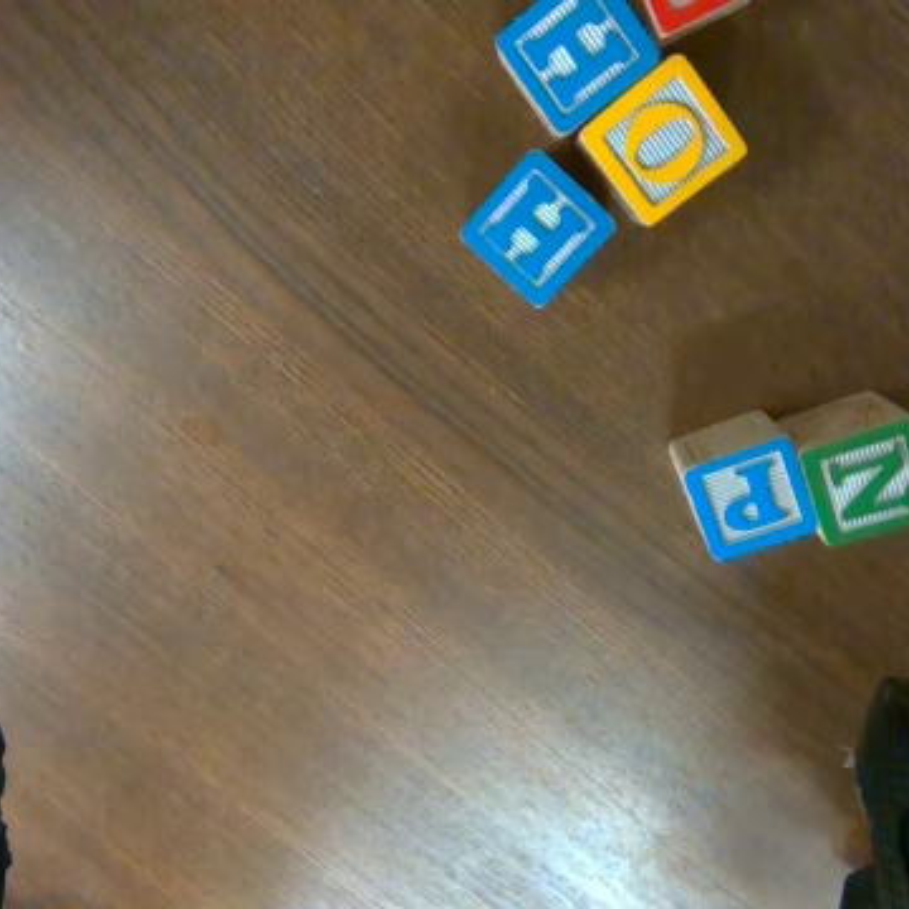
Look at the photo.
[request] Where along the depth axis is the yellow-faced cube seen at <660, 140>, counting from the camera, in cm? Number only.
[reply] 20.5
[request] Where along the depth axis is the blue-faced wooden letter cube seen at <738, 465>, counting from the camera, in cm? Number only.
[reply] 22.5
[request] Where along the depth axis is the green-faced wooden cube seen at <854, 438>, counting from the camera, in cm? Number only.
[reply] 21.7
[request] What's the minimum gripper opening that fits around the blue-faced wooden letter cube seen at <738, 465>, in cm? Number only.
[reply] 3.0
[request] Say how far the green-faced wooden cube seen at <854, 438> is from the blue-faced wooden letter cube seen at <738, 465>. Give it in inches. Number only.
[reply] 1.2
